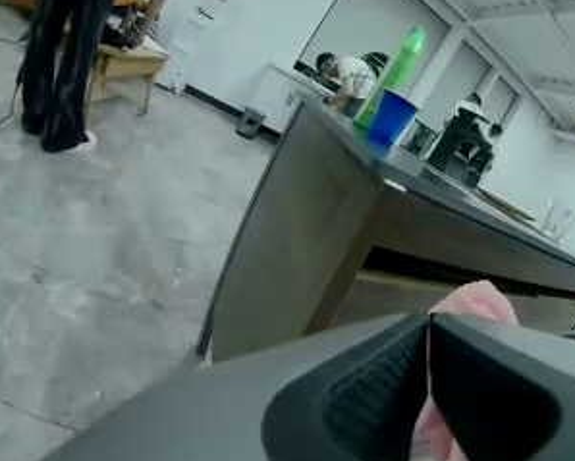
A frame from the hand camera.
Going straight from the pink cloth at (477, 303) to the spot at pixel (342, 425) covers 11 centimeters.
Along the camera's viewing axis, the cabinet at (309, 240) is 31 centimeters out.
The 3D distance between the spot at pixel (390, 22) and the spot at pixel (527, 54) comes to 211 centimeters.
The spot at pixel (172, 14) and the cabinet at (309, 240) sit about 363 centimeters from each other.
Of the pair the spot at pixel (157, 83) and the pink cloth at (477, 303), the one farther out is the spot at pixel (157, 83).
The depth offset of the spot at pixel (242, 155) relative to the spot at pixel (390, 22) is -47 centimeters.
